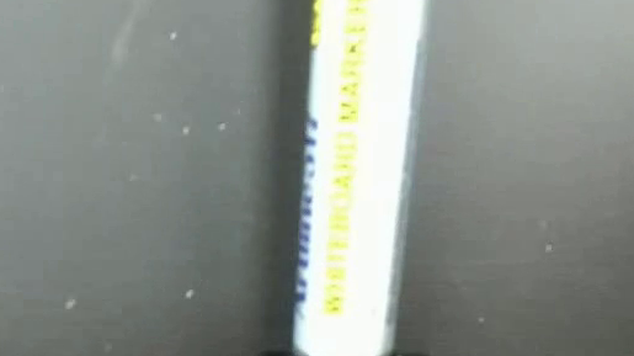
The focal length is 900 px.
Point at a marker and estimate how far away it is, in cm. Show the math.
Position in the image: (347, 187)
Edges: (302, 185), (405, 194)
Apparent span = √((405 - 302)² + (194 - 185)²) = 103 px
True span ≈ 1.7 cm
Distance from the camera = focal length × true span / apparent span = 900 × 1.7 / 103 = 14.9 cm
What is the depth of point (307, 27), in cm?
16.9
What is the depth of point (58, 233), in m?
0.177
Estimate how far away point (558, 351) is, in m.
0.186
